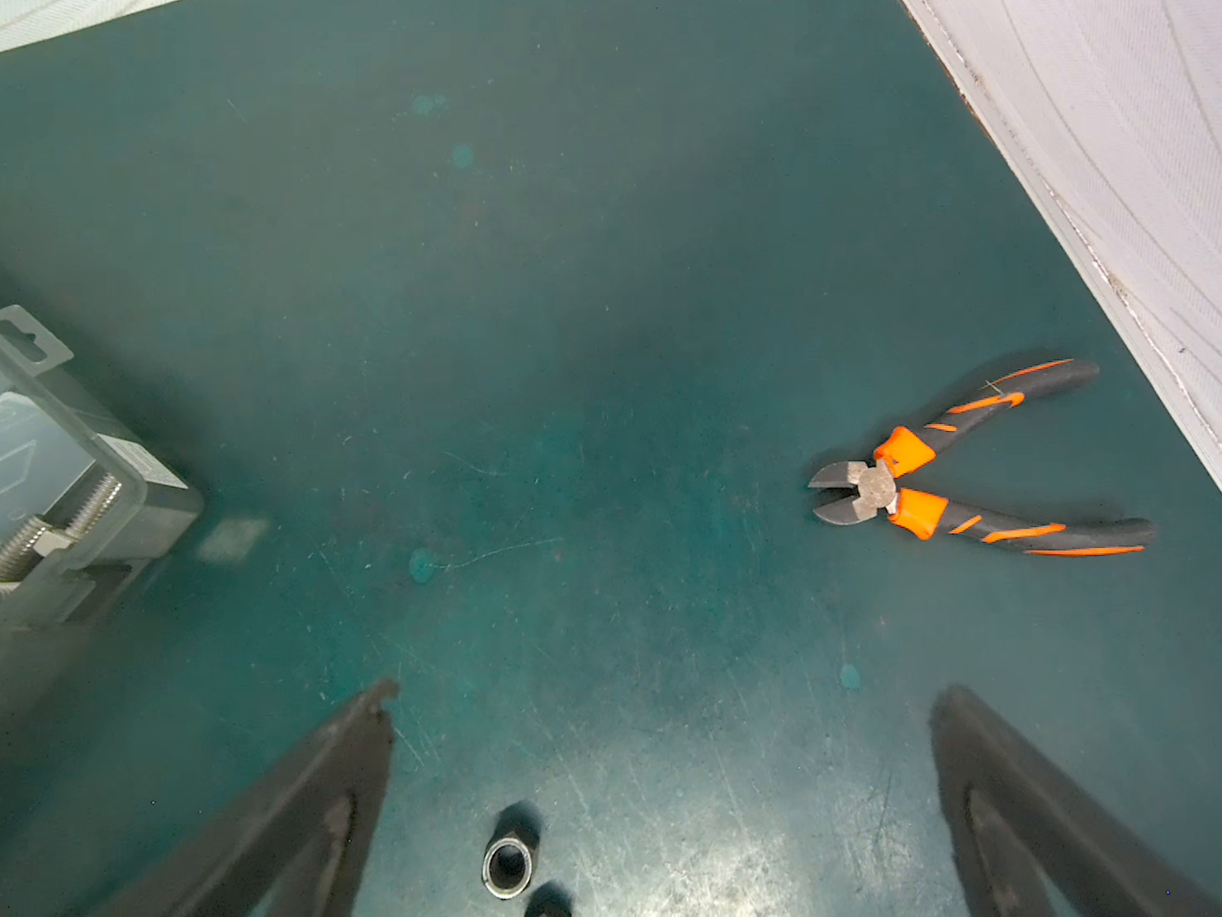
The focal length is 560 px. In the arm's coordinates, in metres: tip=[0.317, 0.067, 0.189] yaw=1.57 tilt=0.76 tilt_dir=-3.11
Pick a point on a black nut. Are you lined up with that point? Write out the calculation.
Black nut: pixel (509, 866)
Going straight down, the gripper lands at: (666, 634)
Gap right in the image ≈ -0.070 m
Gap up in the image ≈ -0.087 m
Image right, in the arm's axes = (cos(yaw), sin(yaw)) = (cos(1.57), sin(1.57)) = (0.001, 1.000)
Image up, in the arm's axes = (-sin(yaw), cos(yaw)) = (-1.000, 0.001)
Move = gap right × image right + gap up × image up = -0.070 × (0.001, 1.000) + (-0.087) × (-1.000, 0.001) = (0.087, -0.070) m
Target = tip + move = (0.317, 0.067) + (0.087, -0.070) = (0.404, -0.003) m
Distance to move = √(0.087² + (-0.070)²) = 0.112 m
Lined up (within 0.02 m)? 0.112 ≥ 0.02, so no
